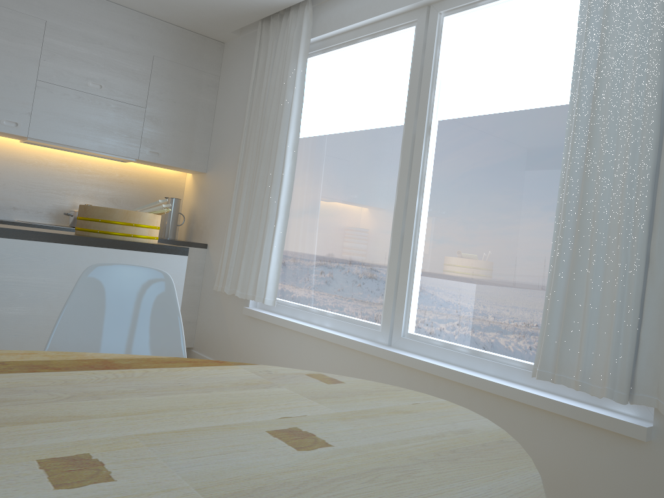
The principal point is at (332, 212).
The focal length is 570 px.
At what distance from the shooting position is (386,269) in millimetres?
3259

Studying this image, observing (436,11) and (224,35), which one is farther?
(224,35)

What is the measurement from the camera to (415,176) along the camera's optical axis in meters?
3.14

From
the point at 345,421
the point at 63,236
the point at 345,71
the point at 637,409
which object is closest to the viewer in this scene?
the point at 345,421

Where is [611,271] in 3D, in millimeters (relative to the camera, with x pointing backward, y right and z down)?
(-2094, 1018, 214)

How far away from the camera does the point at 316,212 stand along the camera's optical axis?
3.82 m

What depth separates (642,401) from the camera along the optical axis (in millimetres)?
1971

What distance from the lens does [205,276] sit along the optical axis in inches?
185

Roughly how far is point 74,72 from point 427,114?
2707 millimetres

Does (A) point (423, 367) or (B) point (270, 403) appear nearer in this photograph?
(B) point (270, 403)

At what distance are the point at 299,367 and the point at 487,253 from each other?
1475 millimetres

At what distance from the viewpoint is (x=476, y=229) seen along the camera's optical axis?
2.82 metres

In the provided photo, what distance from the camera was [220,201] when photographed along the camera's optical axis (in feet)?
15.4

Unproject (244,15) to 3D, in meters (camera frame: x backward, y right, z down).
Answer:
(-4.34, -0.66, -1.49)

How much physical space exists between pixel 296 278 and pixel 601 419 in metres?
2.20

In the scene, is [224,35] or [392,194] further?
[224,35]

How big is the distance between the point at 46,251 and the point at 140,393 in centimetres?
155

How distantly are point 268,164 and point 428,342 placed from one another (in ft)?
5.80

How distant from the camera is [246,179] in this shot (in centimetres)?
425

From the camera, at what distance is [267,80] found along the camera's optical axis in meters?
4.23

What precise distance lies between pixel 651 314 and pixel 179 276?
1.95 meters

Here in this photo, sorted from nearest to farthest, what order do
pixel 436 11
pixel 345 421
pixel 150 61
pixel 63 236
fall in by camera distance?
1. pixel 345 421
2. pixel 63 236
3. pixel 436 11
4. pixel 150 61

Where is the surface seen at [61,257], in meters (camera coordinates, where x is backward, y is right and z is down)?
(-2.35, -1.11, 0.18)
